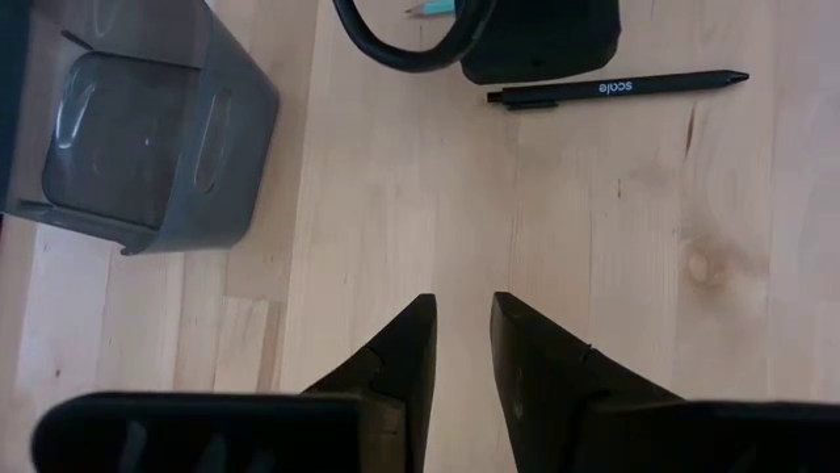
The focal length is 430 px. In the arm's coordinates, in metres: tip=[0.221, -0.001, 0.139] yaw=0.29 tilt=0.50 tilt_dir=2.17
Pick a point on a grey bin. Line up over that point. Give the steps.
Grey bin: pixel (141, 100)
Where the gripper would land: (482, 304)
Gap right in the picture ≈ -0.247 m
Gap up in the picture ≈ 0.148 m
Picture right, in the arm's axes = (cos(yaw), sin(yaw)) = (cos(0.29), sin(0.29)) = (0.958, 0.286)
Picture up, in the arm's axes = (-sin(yaw), cos(yaw)) = (-0.286, 0.958)
Move = gap right × picture right + gap up × picture up = -0.247 × (0.958, 0.286) + 0.148 × (-0.286, 0.958) = (-0.279, 0.071) m
New position = tip + move = (0.221, -0.001) + (-0.279, 0.071) = (-0.058, 0.070) m
Length of the move = √((-0.279)² + 0.071²) = 0.288 m
Already lined up (within 0.02 m)? 0.288 ≥ 0.02, so no
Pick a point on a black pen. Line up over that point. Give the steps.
Black pen: pixel (538, 96)
Where the gripper would land: (482, 304)
Gap right in the picture ≈ 0.036 m
Gap up in the picture ≈ 0.125 m
Picture right, in the arm's axes = (cos(yaw), sin(yaw)) = (cos(0.29), sin(0.29)) = (0.958, 0.286)
Picture up, in the arm's axes = (-sin(yaw), cos(yaw)) = (-0.286, 0.958)
Move = gap right × picture right + gap up × picture up = 0.036 × (0.958, 0.286) + 0.125 × (-0.286, 0.958) = (-0.001, 0.130) m
New position = tip + move = (0.221, -0.001) + (-0.001, 0.130) = (0.220, 0.129) m
Length of the move = √((-0.001)² + 0.130²) = 0.130 m
Already lined up (within 0.02 m)? 0.130 ≥ 0.02, so no
